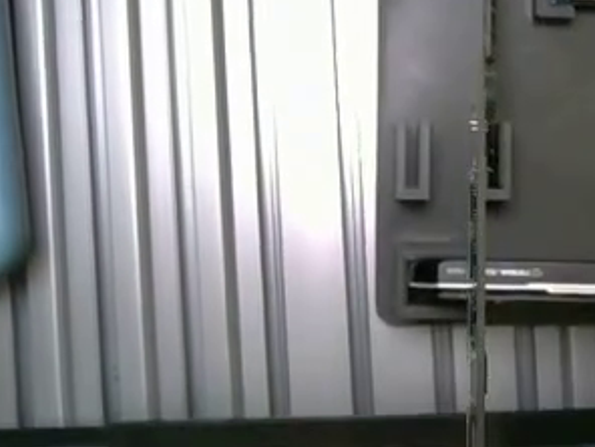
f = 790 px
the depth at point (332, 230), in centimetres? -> 38.2 centimetres.
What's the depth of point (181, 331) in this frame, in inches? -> 15.3 inches.
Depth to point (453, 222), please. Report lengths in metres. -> 0.364 metres.
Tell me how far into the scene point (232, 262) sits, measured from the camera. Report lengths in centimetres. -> 38.7 centimetres.
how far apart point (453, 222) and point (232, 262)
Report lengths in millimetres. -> 107 millimetres.
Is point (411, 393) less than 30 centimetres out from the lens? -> No.
